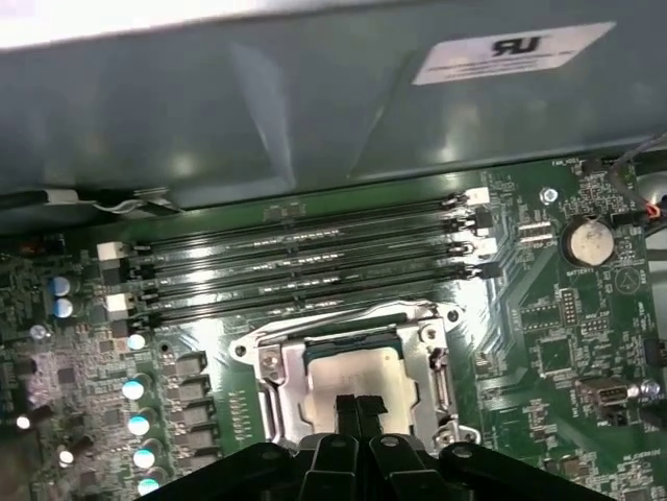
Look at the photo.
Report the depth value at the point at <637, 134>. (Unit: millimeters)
About 172 mm.
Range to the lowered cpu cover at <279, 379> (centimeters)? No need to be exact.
Roughly 17 cm from the viewpoint.
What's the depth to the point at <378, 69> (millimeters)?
Approximately 71 mm.
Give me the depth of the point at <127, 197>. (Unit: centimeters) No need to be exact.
15 cm from the camera.
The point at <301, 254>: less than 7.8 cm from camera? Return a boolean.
false
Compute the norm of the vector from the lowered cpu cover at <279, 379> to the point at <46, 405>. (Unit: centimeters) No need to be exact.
My estimate is 10 cm.
